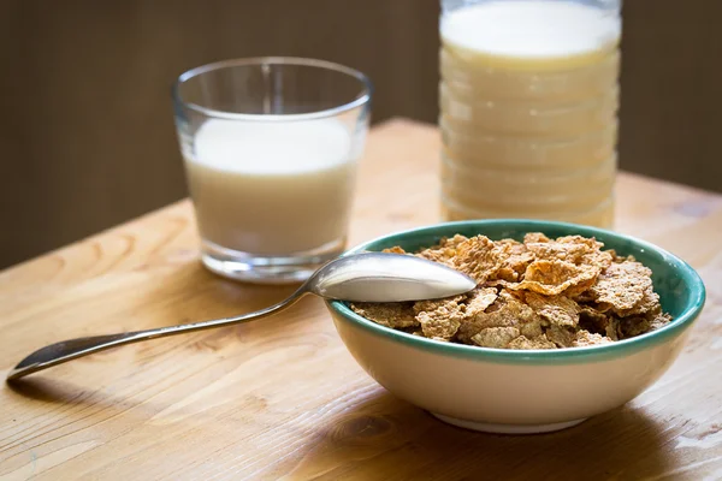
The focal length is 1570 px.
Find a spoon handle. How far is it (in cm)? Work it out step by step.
Pixel: (128, 337)
Opposite edges: (7, 375), (306, 291)
Apparent size = √((306 − 7)² + (375 − 291)²) = 311 px
Physical size ≈ 12.7 cm
Distance from the camera = focal length × physical size ÷ apparent size = 1570 × 12.7 ÷ 311 = 64.1 cm
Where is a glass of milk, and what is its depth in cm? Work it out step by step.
Pixel: (272, 161)
Opposite edges: (265, 281), (277, 58)
Apparent size = √((277 − 265)² + (281 − 58)²) = 223 px
Physical size ≈ 10.7 cm
Distance from the camera = focal length × physical size ÷ apparent size = 1570 × 10.7 ÷ 223 = 75.3 cm
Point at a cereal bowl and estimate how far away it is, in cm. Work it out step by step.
Pixel: (525, 370)
Opposite edges: (359, 363), (687, 331)
Apparent size = √((687 − 359)² + (363 − 331)²) = 330 px
Physical size ≈ 11.9 cm
Distance from the camera = focal length × physical size ÷ apparent size = 1570 × 11.9 ÷ 330 = 56.6 cm
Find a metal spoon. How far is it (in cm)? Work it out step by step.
Pixel: (321, 281)
Opposite edges: (7, 375), (469, 278)
Apparent size = √((469 − 7)² + (375 − 278)²) = 472 px
Physical size ≈ 18.2 cm
Distance from the camera = focal length × physical size ÷ apparent size = 1570 × 18.2 ÷ 472 = 60.5 cm
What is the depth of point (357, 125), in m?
0.753
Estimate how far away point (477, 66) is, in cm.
74.4
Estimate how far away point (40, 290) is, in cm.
73.7
